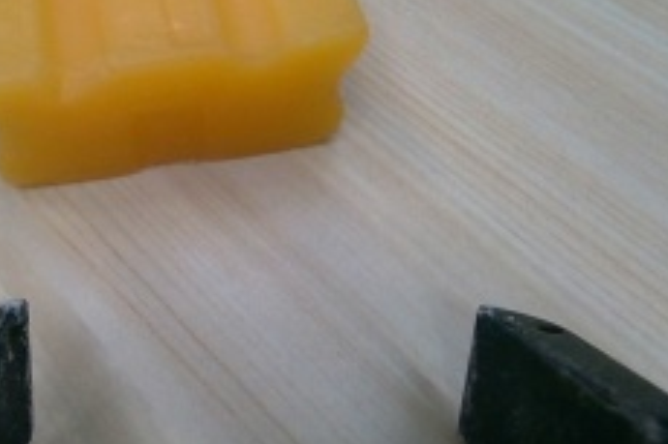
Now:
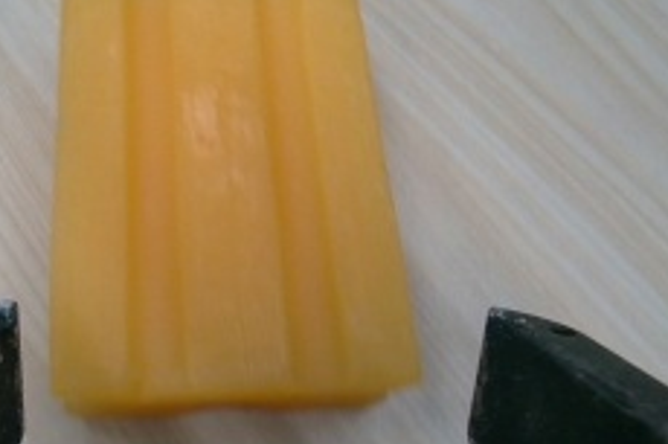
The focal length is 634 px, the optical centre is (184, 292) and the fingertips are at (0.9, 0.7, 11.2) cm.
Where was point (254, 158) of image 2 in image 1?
out of view
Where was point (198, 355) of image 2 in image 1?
[120, 42]
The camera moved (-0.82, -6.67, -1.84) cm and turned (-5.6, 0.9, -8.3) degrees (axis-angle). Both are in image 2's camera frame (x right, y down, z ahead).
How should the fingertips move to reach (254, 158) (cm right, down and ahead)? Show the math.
In image 1: out of view, so can't triangulate
Estimated depth ≈ 13.6 cm
Right of the camera = (x - centre x) * depth / focal length = (254 - 184) * 13.6 / 634 = 1.5 cm
Down from the camera = (y - centre y) * depth / focal length = (158 - 292) * 13.6 / 634 = -2.9 cm
From the fingertips = (right, down, depth) - fingertips = (1.5, -2.9, 13.6) - (0.9, 0.7, 11.2) = (0.6, -3.6, 2.4) cm
Between the fingers? no
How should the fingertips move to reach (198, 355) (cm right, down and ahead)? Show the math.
In image 1: (120, 42)
Lens distortion: small
Without the rotation = (120, 42) rotated by (5.6, -0.9, 8.3) degrees = (150, -41)
Shift in y = -41 - 355 = -396 px
Pixels from centre = -41 - 292 = -333 px
Depth = (focal length * move down - pixels from centre * move ahead) / shift = (634 * (-6.67) - (-333) * (-1.84)) / (-396) = (-4228.78 - 612.72) / (-396) = -4841.5 / (-396) = 12.2 cm
Right of the camera = (x - centre x) * depth / focal length = (198 - 184) * 12.2 / 634 = 0.3 cm
Down from the camera = (y - centre y) * depth / focal length = (355 - 292) * 12.2 / 634 = 1.2 cm
From the fingertips = (right, down, depth) - fingertips = (0.3, 1.2, 12.2) - (0.9, 0.7, 11.2) = (-0.6, 0.5, 1.0) cm
Between the fingers? maybe
